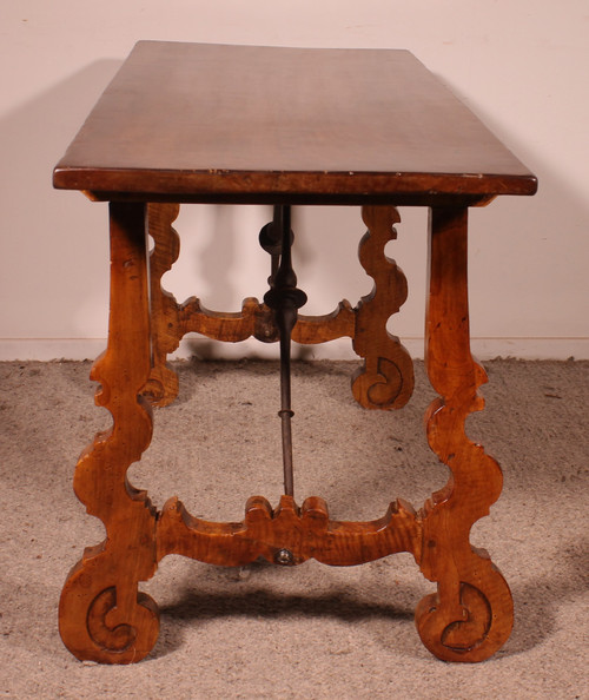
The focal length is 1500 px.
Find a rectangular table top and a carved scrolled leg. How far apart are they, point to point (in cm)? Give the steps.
Rectangular table top: pixel (284, 130), depth ~ 222.5 cm
Carved scrolled leg: pixel (105, 479), depth ~ 226.5 cm
Offset across the image ~ 58.6 cm
Depth offset = 226.5 - 222.5 = 4.0 cm
Distance = sqrt(offset across the image**2 + depth offset**2) = sqrt(58.6**2 + 4.0**2) = 58.7 cm
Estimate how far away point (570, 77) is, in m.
3.382
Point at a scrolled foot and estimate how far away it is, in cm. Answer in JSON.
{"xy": [107, 626], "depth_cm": 233.9}
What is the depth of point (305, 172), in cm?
202.9
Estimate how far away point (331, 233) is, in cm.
348.9
